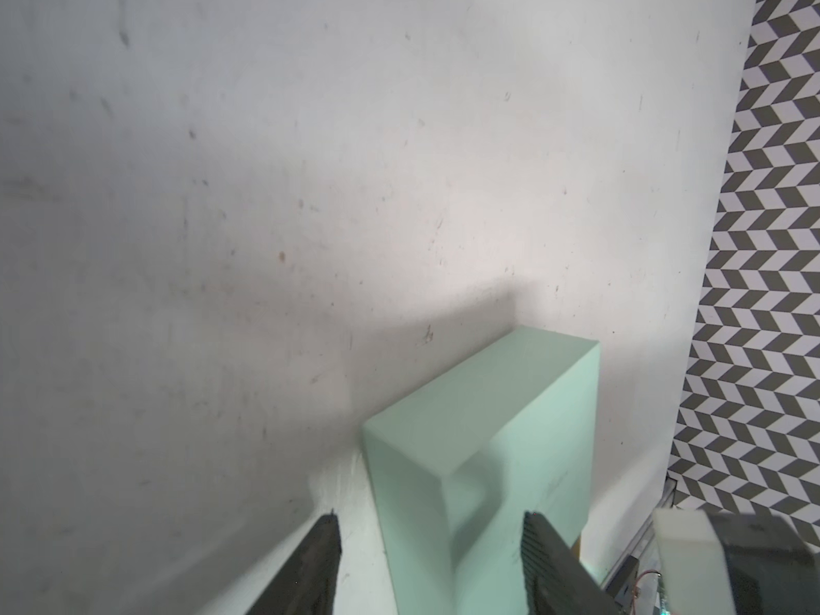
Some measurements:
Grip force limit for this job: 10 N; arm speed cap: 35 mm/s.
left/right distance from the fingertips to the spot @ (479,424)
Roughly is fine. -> right 2cm
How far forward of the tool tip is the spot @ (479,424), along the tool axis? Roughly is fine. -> 1cm
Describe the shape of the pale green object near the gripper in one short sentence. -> It is a boxy, rectangular shape with flat sides and straight edges.
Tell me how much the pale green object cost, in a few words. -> Can't tell from the photo.
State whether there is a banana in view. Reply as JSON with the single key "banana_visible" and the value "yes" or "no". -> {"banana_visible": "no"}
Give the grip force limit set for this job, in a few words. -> 10 N
